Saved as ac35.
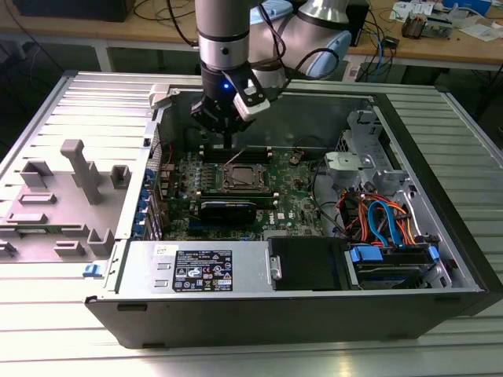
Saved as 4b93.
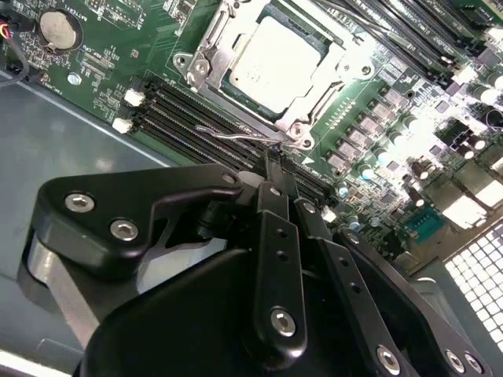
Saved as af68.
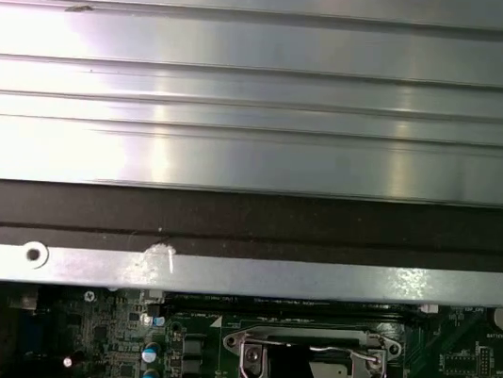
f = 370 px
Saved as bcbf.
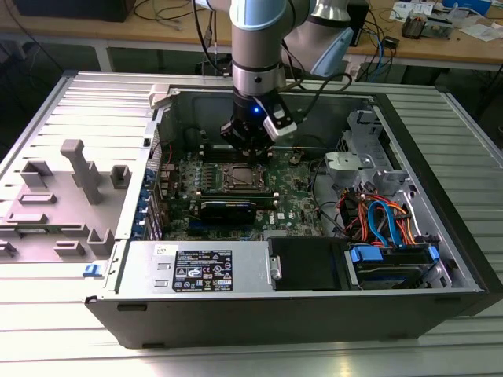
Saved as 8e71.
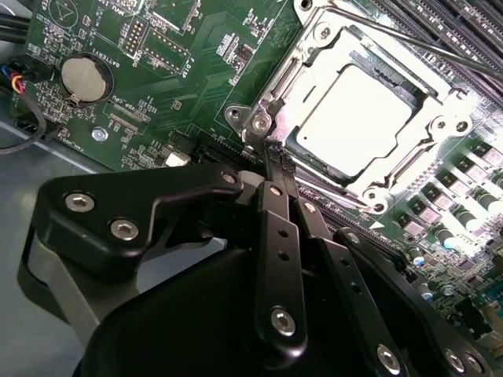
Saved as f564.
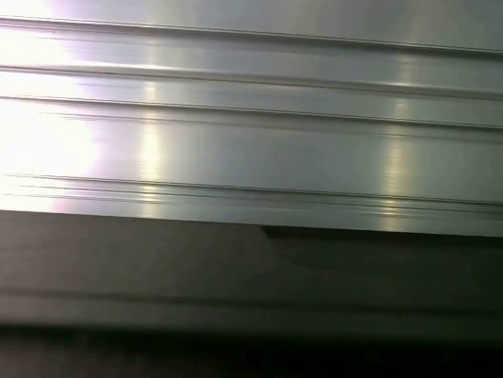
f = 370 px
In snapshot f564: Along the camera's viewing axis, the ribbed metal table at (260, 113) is 21 centimeters out.
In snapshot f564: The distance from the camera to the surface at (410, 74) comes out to 20 centimeters.
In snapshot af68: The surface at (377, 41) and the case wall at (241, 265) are 23 centimeters apart.
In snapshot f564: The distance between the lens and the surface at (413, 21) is 19 centimeters.
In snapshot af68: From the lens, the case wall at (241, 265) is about 7 centimeters away.
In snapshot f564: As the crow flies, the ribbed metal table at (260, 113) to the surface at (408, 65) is 8 centimeters.
